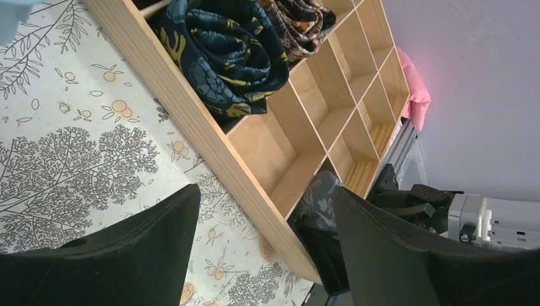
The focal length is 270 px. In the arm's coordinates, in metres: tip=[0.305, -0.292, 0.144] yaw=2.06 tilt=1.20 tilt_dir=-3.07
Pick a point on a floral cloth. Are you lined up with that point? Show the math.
Floral cloth: at (216, 34)
Going straight down, the gripper lands at: (160, 191)
Gap right in the image ~ 0.009 m
Gap up in the image ~ 0.125 m
Image right, in the arm's axes = (cos(yaw), sin(yaw)) = (cos(2.06), sin(2.06)) = (-0.470, 0.883)
Image up, in the arm's axes = (-sin(yaw), cos(yaw)) = (-0.883, -0.470)
Move = gap right * image right + gap up * image up = 0.009 * (-0.470, 0.883) + 0.125 * (-0.883, -0.470) = (-0.115, -0.051) m
Target = tip + move = (0.305, -0.292) + (-0.115, -0.051) = (0.190, -0.343) m
Length of the move = sqrt((-0.115)**2 + (-0.051)**2) = 0.126 m
Lined up (within 0.02 m)? 0.126 >= 0.02, so no
